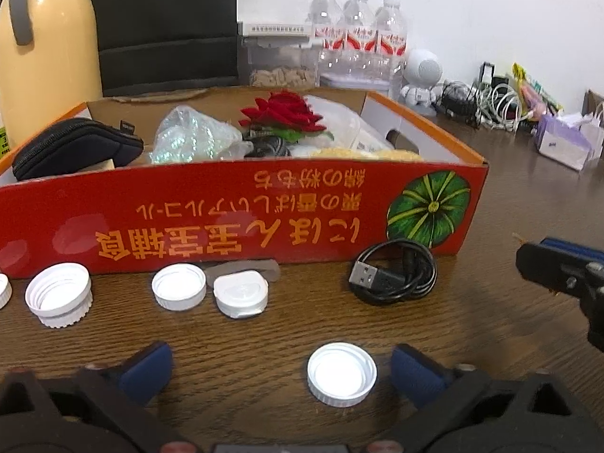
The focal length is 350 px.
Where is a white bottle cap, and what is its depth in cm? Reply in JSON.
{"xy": [342, 380], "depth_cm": 14.3}
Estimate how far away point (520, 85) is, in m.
0.62
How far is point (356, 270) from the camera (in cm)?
19.0
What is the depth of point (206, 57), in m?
0.44
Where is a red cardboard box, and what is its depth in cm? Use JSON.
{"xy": [228, 224], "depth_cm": 19.0}
